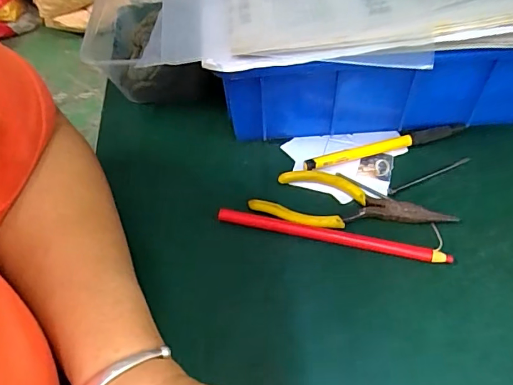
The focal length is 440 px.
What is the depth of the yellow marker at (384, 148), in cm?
34.8
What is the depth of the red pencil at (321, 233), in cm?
30.9
